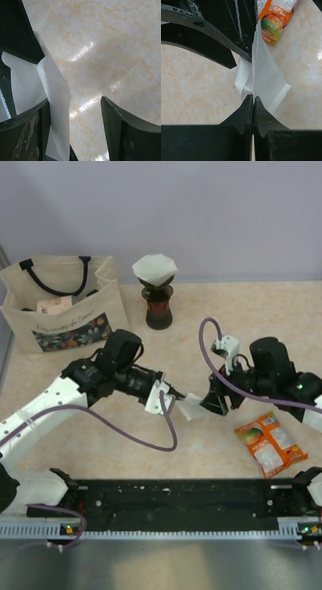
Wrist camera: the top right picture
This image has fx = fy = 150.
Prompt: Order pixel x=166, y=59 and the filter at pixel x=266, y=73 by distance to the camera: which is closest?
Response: filter at pixel x=266, y=73

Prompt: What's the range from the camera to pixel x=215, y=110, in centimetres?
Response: 44.8

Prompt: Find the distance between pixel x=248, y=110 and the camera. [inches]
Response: 4.0

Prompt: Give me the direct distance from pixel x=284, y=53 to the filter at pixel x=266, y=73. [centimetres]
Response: 20.7

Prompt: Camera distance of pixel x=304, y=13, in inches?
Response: 13.3

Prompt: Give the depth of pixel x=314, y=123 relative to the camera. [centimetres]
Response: 29.2

